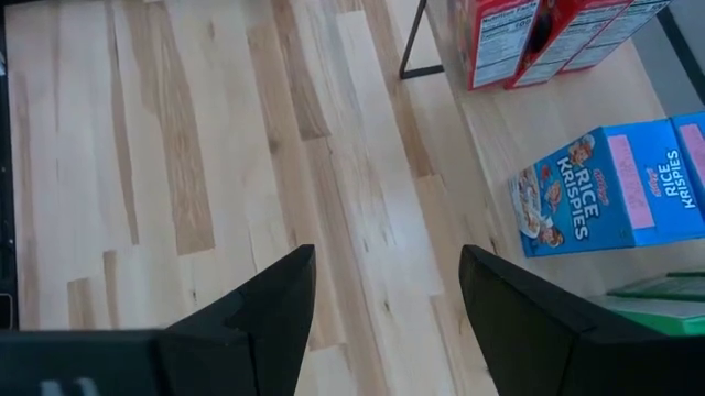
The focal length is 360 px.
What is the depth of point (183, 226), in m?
0.446
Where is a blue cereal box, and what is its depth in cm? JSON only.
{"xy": [603, 197], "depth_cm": 21.1}
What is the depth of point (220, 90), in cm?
48.9
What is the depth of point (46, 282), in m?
0.422
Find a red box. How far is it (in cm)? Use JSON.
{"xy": [596, 55], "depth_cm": 32.3}
